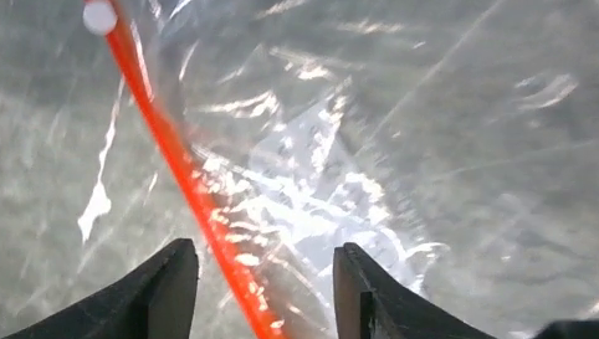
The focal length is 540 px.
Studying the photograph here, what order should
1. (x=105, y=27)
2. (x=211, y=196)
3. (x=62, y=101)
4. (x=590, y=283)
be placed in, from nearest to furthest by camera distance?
(x=590, y=283) < (x=105, y=27) < (x=211, y=196) < (x=62, y=101)

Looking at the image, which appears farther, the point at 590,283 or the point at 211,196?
the point at 211,196

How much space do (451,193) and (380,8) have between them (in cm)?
9.4

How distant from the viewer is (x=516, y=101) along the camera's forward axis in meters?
0.244

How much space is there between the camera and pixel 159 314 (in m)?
0.112

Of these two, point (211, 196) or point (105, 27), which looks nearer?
point (105, 27)

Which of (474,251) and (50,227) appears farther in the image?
(50,227)

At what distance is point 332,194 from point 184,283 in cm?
13.7

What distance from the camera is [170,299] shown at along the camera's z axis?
125 mm

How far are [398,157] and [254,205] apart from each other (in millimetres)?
80

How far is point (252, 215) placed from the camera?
0.288m

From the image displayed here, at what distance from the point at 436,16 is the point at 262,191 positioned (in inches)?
4.77

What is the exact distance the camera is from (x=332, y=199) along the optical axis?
0.898ft

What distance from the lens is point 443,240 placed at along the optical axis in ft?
0.847

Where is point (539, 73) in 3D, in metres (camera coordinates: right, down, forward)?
(0.105, -0.042, 0.240)

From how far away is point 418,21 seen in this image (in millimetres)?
254

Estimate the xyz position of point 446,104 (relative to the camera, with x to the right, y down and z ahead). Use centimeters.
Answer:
(6.8, -3.0, 25.3)

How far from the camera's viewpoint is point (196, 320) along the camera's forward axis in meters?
0.304

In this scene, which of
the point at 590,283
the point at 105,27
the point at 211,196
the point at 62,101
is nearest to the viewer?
the point at 590,283

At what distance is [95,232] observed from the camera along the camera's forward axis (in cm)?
32.1

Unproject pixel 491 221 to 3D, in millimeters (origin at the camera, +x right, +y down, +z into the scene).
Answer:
(89, 24, 251)

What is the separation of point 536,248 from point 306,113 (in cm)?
12.6
